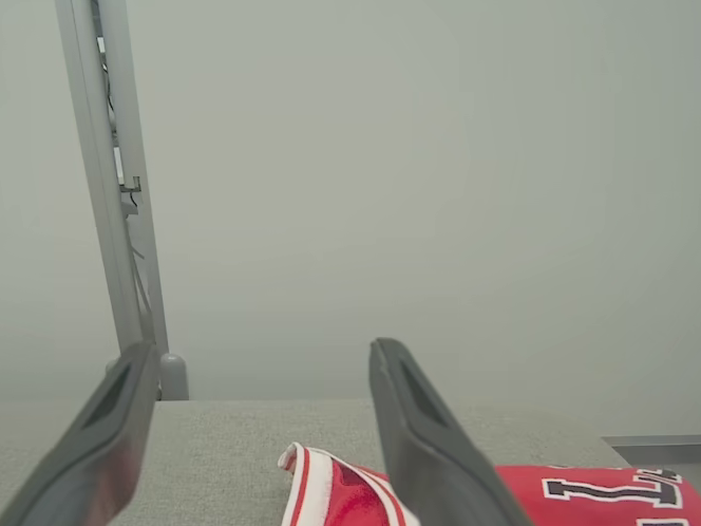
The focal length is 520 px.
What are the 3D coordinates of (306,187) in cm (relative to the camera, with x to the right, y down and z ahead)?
(-5.5, -9.2, 63.5)

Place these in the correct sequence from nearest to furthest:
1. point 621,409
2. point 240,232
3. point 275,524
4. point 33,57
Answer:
point 275,524 < point 33,57 < point 240,232 < point 621,409

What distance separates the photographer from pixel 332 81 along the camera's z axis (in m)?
0.585

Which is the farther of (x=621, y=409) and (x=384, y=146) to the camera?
(x=621, y=409)

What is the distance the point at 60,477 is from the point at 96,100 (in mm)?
583

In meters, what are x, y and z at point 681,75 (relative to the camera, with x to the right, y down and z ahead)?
(0.360, -0.207, 0.634)

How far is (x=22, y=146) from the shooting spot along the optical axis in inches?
21.82

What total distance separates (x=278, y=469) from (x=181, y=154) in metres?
0.398

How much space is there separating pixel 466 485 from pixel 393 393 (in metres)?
0.021

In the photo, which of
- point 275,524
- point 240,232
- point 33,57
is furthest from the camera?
point 240,232

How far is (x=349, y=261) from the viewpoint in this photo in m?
0.684

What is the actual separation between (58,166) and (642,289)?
761 millimetres

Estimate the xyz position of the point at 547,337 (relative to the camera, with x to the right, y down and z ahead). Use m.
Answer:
(0.265, 0.103, 0.769)

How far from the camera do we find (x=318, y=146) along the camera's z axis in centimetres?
61.4

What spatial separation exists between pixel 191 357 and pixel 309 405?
1.164ft

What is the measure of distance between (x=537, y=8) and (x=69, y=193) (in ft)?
1.860

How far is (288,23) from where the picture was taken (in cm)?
55.3

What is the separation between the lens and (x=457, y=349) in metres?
0.762

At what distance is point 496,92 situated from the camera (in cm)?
61.6

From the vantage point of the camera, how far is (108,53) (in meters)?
0.532

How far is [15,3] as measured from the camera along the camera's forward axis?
0.489 metres

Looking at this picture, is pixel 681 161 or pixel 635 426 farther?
pixel 635 426
